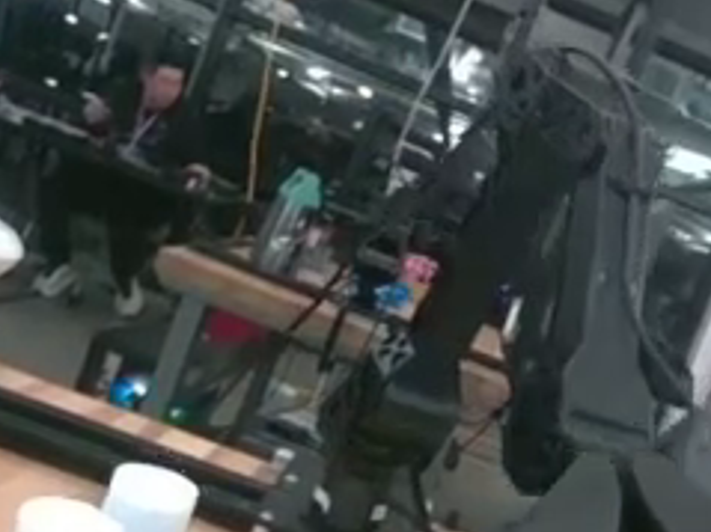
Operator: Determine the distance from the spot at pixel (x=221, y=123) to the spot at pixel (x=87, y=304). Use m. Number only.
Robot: 0.88
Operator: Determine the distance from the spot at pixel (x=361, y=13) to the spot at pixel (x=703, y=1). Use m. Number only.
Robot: 1.54
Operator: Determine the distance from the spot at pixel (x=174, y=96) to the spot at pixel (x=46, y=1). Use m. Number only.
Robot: 0.59
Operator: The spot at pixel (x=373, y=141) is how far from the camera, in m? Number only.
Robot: 4.05
